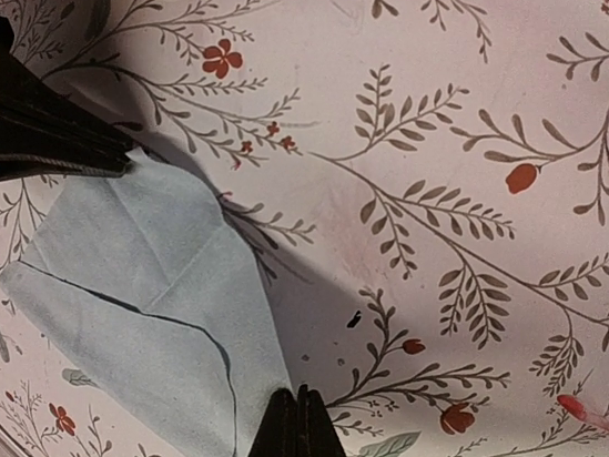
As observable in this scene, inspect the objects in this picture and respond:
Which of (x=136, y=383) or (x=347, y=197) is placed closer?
(x=347, y=197)

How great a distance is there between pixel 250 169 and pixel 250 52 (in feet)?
0.126

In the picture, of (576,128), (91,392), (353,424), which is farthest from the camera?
(91,392)

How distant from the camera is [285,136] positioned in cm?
11.2

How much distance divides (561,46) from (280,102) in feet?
0.308

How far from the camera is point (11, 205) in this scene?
14.2cm

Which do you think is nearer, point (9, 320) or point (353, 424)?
point (353, 424)

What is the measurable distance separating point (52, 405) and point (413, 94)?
211 mm

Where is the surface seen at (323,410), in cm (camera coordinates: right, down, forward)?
(0.5, 4.3, 8.2)

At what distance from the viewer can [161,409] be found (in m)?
0.130

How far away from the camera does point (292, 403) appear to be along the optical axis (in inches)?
3.49

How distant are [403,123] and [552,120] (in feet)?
0.158

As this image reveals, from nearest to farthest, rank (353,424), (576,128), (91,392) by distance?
(576,128) < (353,424) < (91,392)

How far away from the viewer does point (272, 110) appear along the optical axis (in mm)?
113

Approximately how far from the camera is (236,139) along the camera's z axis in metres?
0.116

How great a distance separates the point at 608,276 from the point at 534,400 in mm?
47

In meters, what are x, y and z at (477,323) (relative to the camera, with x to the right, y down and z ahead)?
(0.053, 0.029, 0.105)

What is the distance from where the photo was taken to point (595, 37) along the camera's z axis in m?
0.088

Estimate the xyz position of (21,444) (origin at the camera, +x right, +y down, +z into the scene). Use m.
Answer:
(-0.173, 0.137, 0.162)

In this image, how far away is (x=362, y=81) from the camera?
4.18 inches

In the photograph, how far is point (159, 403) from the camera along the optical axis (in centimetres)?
13.0

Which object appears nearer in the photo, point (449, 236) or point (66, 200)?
point (449, 236)

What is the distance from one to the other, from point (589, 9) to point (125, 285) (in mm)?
192
